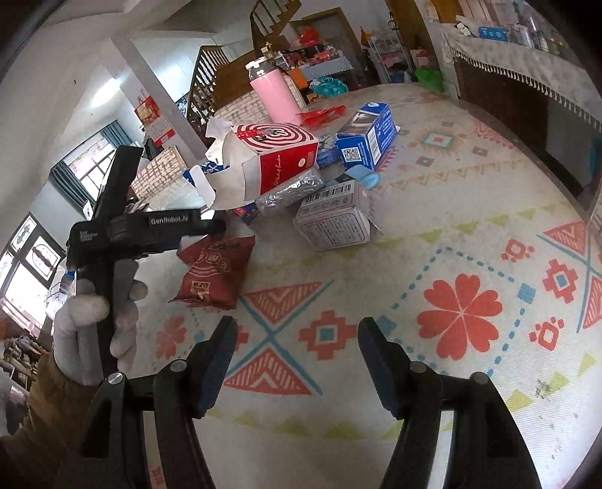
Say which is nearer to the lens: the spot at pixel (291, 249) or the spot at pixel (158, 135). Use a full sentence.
In the comparison between the spot at pixel (291, 249) and the spot at pixel (158, 135), the closer to the camera is the spot at pixel (291, 249).
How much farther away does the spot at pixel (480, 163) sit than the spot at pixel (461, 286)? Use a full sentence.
With the spot at pixel (461, 286) set to zero depth, the spot at pixel (480, 163) sits at 5 centimeters.
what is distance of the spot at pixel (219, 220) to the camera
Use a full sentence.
The distance between the lens and the spot at pixel (219, 220) is 26 centimeters.
